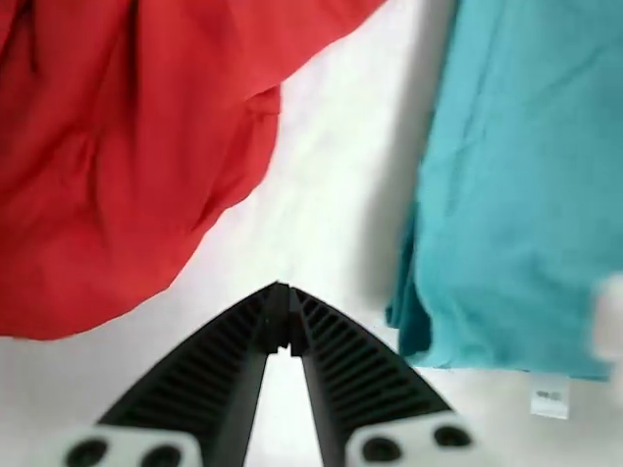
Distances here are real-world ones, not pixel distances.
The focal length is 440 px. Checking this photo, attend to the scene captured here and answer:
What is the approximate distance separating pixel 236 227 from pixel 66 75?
0.073 metres

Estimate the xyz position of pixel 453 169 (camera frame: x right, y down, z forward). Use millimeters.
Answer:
(51, -23, 160)

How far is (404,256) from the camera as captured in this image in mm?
169

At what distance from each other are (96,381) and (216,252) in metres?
0.077

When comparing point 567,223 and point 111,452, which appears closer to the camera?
point 111,452

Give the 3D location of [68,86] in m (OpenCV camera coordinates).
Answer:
(-0.077, -0.046, 0.140)

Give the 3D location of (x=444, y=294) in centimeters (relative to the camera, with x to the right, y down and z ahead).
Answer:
(5.1, 2.4, 17.1)

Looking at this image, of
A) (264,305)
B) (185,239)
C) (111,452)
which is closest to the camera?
(111,452)

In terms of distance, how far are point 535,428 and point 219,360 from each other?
155 millimetres

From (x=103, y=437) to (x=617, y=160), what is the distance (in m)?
0.177

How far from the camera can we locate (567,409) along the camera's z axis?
18.4 centimetres

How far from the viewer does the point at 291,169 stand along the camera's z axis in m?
0.161

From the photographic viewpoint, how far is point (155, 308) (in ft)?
0.579

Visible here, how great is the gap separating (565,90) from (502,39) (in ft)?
0.093

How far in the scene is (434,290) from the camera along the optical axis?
0.169 m

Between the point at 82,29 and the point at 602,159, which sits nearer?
the point at 82,29

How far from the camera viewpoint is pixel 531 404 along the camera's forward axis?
0.184 m

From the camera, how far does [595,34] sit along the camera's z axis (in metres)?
0.149

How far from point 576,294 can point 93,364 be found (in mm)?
195

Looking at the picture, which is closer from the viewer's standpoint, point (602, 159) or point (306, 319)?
point (306, 319)

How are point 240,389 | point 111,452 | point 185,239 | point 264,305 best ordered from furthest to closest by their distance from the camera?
point 185,239 > point 264,305 > point 240,389 > point 111,452

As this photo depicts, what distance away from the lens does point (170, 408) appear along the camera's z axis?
8.4 centimetres

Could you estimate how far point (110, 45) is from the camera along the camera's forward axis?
0.141 meters
